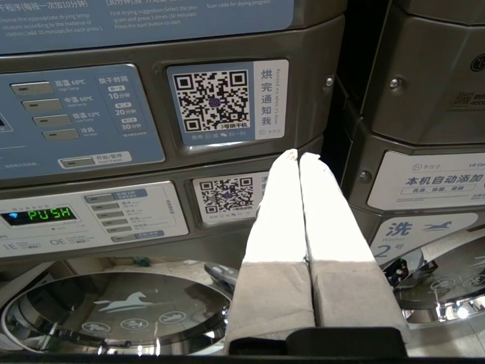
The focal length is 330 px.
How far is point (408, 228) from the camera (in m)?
0.502
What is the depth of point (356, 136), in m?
0.409
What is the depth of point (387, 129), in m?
0.367
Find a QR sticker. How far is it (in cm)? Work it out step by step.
Location: (212, 92)
Edge pixels: (178, 103), (248, 98)
Apparent size = √((248 − 178)² + (103 − 98)²) = 70 px
Actual size ≈ 6.1 cm
Distance from the camera = focal length × actual size / apparent size = 330 × 6.1 / 70 = 28.8 cm
